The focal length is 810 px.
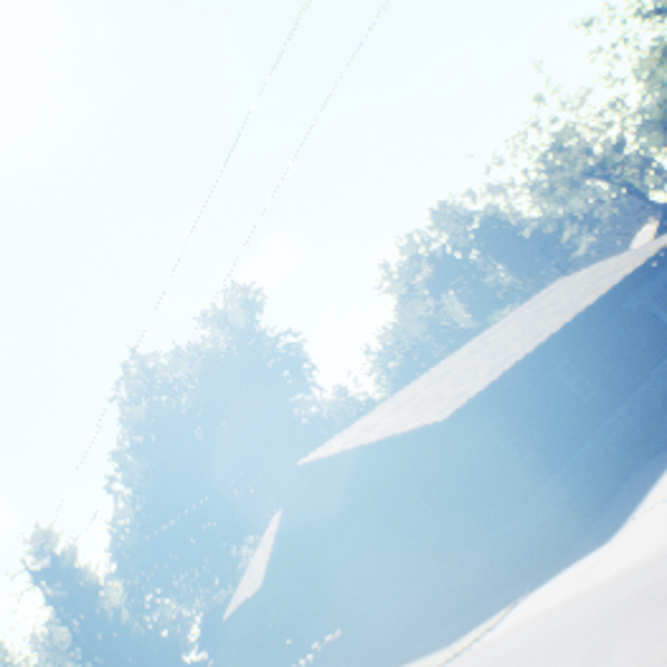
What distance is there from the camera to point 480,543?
25.6 m

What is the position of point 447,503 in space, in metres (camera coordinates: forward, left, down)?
(25.93, -3.30, 5.34)

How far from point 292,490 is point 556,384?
32.8ft

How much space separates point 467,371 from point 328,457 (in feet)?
20.2

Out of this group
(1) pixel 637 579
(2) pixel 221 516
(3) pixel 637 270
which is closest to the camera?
(1) pixel 637 579

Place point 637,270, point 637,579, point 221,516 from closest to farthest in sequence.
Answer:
point 637,579, point 637,270, point 221,516

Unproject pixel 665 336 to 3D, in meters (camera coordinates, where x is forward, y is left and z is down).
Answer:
(35.57, -13.03, 0.21)

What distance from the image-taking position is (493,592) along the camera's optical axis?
73.5ft

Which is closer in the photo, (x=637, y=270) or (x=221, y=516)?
(x=637, y=270)

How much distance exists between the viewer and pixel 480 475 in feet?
83.3

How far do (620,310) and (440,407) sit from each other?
1256 cm

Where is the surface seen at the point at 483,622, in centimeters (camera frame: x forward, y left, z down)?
(2037, -345, 709)

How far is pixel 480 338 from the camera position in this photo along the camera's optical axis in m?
37.0

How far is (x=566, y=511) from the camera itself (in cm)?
2636

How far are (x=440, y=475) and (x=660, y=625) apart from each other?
13580 millimetres

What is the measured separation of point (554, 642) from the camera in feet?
49.3

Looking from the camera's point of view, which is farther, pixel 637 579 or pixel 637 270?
pixel 637 270

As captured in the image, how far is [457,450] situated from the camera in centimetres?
2558

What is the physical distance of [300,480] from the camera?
29.7m

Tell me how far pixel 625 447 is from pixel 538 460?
4.01m

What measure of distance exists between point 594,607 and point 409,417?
12097 mm

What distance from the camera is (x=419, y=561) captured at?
27.5 m

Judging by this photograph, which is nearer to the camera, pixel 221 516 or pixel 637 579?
pixel 637 579
